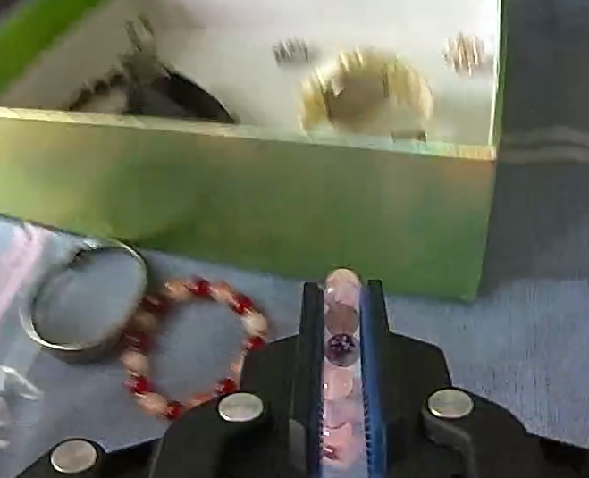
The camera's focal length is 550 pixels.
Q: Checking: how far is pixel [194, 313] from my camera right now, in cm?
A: 21.6 cm.
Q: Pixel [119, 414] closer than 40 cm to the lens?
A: Yep.
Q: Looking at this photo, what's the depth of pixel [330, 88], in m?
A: 0.251 m.
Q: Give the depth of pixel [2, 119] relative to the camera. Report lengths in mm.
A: 205 mm.
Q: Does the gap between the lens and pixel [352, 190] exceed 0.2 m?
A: Nope.
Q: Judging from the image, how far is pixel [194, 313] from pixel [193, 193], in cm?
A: 5.0 cm.
